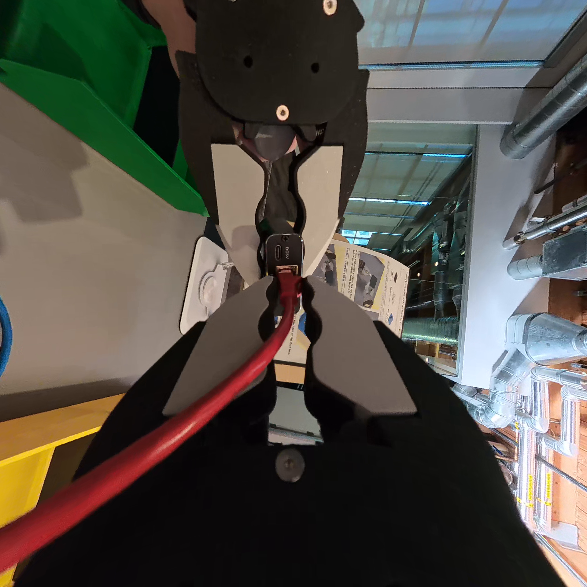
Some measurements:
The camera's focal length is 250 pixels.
Checking: how far is the switch located at <284, 254> from my camera right now, in inches? Answer in JSON.
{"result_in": 5.6}
Work out whether the surface at <135, 236> or the surface at <161, 334> is the more distant one. Answer in JSON.
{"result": "surface at <161, 334>"}
Check: the surface at <334, 116> nearer than 3in to camera? Answer in JSON.
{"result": false}
For this image, is the camera closer to the surface at <288, 273> or not, when compared with the surface at <445, 407>? Answer in JSON.
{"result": false}
How far from the camera would you say the surface at <245, 488> is, in inches? Answer in JSON.
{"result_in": 1.8}
